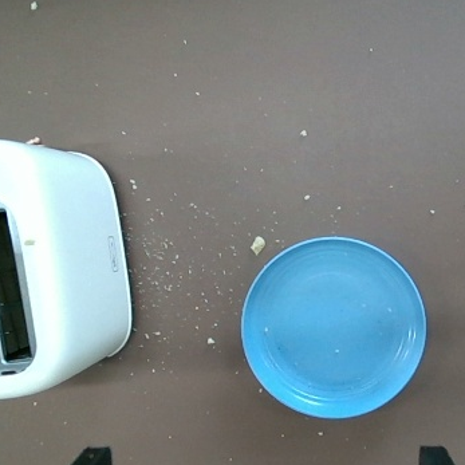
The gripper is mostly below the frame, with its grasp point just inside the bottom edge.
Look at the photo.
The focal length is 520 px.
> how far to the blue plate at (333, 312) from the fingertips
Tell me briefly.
410 mm away.
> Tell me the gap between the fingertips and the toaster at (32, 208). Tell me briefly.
I'd put it at 349 mm.
